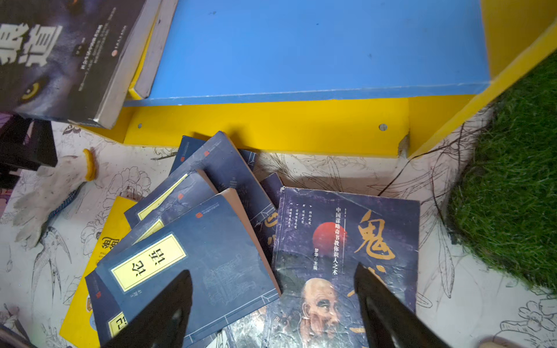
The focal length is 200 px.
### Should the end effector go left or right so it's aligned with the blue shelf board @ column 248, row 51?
left

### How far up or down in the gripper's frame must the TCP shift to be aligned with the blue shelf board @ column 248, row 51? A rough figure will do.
10cm up

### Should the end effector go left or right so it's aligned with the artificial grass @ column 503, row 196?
right

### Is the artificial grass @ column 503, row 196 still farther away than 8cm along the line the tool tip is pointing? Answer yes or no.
yes

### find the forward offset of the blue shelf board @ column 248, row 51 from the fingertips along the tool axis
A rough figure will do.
approximately 14cm

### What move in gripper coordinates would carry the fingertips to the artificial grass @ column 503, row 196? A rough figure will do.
24cm to the right, then 3cm down, then 11cm forward

